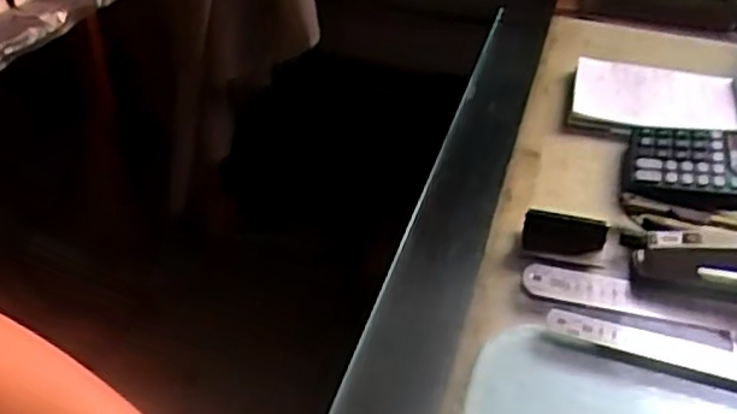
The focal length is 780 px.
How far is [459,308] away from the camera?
646 mm

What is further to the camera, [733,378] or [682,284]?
[682,284]

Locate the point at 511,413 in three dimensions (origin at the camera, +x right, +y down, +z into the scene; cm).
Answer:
(10.2, 14.8, 55.6)

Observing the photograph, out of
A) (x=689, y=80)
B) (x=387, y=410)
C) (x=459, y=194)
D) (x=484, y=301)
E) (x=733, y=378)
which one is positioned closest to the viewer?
(x=387, y=410)

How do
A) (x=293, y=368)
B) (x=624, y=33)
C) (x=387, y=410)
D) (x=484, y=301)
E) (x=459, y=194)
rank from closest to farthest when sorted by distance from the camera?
(x=387, y=410) → (x=484, y=301) → (x=459, y=194) → (x=624, y=33) → (x=293, y=368)

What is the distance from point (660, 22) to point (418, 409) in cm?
103.6

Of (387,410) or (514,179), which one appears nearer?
(387,410)

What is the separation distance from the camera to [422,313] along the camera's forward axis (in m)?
0.628

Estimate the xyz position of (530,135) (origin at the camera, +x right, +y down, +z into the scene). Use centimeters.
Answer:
(18.8, -8.3, 90.4)

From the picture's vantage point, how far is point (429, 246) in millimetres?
721

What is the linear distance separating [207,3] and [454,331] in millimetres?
1104

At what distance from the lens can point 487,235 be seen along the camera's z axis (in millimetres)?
736

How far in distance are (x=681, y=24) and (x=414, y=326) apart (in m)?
0.981

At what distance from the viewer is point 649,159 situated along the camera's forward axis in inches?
33.28

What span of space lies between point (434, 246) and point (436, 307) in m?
0.094

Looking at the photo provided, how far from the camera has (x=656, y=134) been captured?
2.934ft

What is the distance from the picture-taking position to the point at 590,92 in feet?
3.396

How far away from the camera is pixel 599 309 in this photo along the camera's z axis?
655 millimetres

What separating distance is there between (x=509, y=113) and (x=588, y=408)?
1.566 feet

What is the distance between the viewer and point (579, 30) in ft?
3.887

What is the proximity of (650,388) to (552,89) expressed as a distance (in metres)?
0.524

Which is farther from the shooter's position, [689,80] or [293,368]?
[293,368]

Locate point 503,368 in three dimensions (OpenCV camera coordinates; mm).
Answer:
(104, 125, 598)
